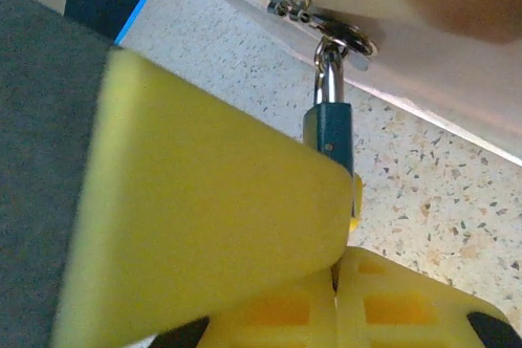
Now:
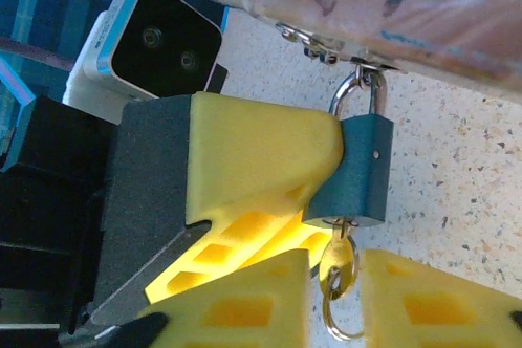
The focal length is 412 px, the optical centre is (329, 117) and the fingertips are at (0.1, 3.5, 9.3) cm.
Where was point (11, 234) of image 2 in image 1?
out of view
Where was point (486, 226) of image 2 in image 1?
[353, 236]
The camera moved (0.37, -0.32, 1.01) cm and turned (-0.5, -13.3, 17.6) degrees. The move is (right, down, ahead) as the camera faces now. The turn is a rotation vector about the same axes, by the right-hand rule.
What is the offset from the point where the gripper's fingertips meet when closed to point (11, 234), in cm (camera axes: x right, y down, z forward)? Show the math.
In image 1: out of view, so can't triangulate
Depth ≈ 10.5 cm
Right of the camera = (x - centre x) · depth / focal length = (11 - 329) · 10.5 / 412 = -8.1 cm
Down from the camera = (y - centre y) · depth / focal length = (234 - 117) · 10.5 / 412 = 3.0 cm
Offset = (right, down, depth) - fingertips = (-8.1, 3.0, 10.5) - (0.1, 3.5, 9.3) = (-8.2, -0.5, 1.2) cm
Between the fingers? no
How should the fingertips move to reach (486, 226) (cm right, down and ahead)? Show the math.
In image 1: (353, 236)
Lens distortion: small
With the camera's turn undone = (353, 236) rotated by (0.5, 13.3, -17.6) degrees = (487, 210)
Shift in y = 210 - 226 = -16 px
Pixels from centre = 210 - 117 = 93 px
Depth = (focal length · move down - pixels from centre · move ahead) / shift = (412 · (-0.32) - 93 · 1.01) / (-16) = (-131.84 - 93.93) / (-16) = -225.77 / (-16) = 14.1 cm
Right of the camera = (x - centre x) · depth / focal length = (486 - 329) · 14.1 / 412 = 5.4 cm
Down from the camera = (y - centre y) · depth / focal length = (226 - 117) · 14.1 / 412 = 3.7 cm
Offset = (right, down, depth) - fingertips = (5.4, 3.7, 14.1) - (0.1, 3.5, 9.3) = (5.3, 0.2, 4.8) cm
Between the fingers? no
